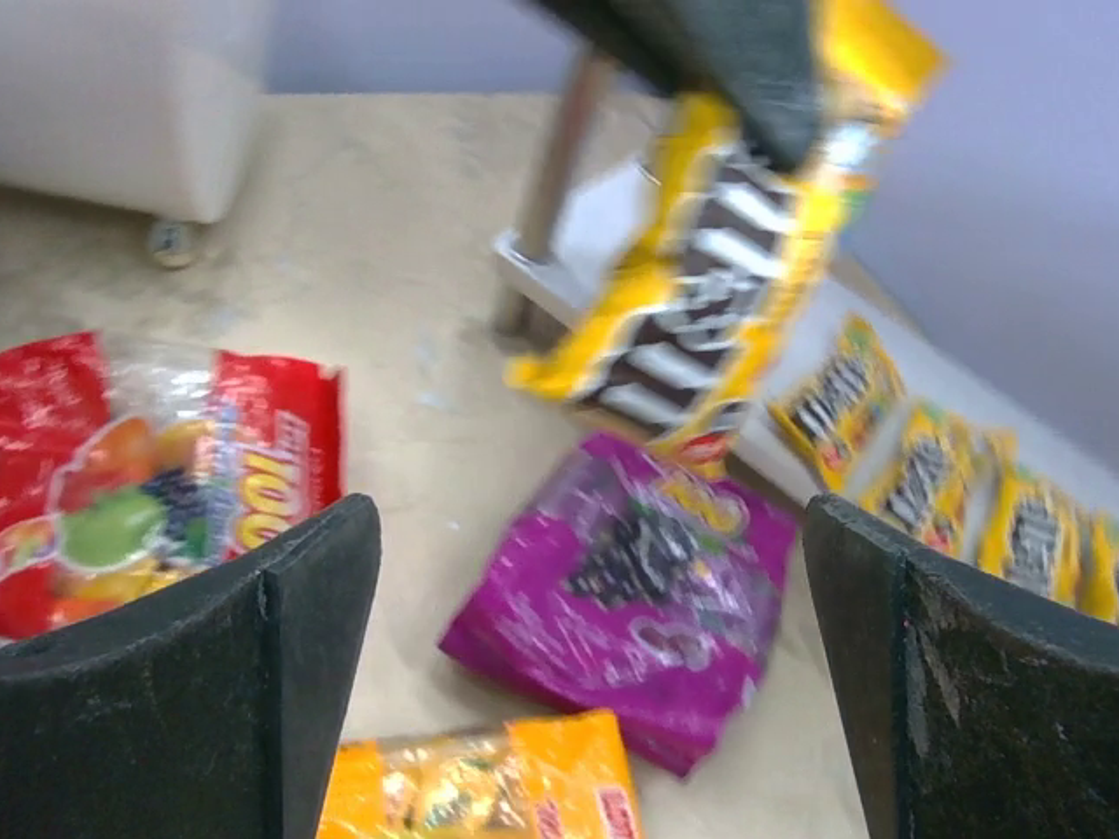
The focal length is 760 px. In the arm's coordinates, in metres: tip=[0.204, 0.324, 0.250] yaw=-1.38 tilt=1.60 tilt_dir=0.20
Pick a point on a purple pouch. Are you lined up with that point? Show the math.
Purple pouch: at (619, 619)
Spot straight below the gripper: (445, 780)
Offset right in the image ≈ 0.074 m
Offset up in the image ≈ 0.081 m
Image right, in the arm's axes = (cos(yaw), sin(yaw)) = (cos(-1.38), sin(-1.38)) = (0.190, -0.982)
Image up, in the arm's axes = (-sin(yaw), cos(yaw)) = (0.982, 0.190)
Move = offset right × image right + offset up × image up = 0.074 × (0.190, -0.982) + 0.081 × (0.982, 0.190) = (0.094, -0.057) m
New position = tip + move = (0.204, 0.324) + (0.094, -0.057) = (0.298, 0.267) m
Length of the move = √(0.094² + (-0.057)²) = 0.110 m
Lined up (within 0.02 m)? 0.110 ≥ 0.02, so no
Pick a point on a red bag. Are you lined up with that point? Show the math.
Red bag: at (125, 455)
Spot straight below the gripper: (445, 780)
Offset right in the image ≈ -0.149 m
Offset up in the image ≈ 0.109 m
Image right, in the arm's axes = (cos(yaw), sin(yaw)) = (cos(-1.38), sin(-1.38)) = (0.190, -0.982)
Image up, in the arm's axes = (-sin(yaw), cos(yaw)) = (0.982, 0.190)
Move = offset right × image right + offset up × image up = -0.149 × (0.190, -0.982) + 0.109 × (0.982, 0.190) = (0.079, 0.167) m
New position = tip + move = (0.204, 0.324) + (0.079, 0.167) = (0.283, 0.491) m
Length of the move = √(0.079² + 0.167²) = 0.185 m
Lined up (within 0.02 m)? 0.185 ≥ 0.02, so no
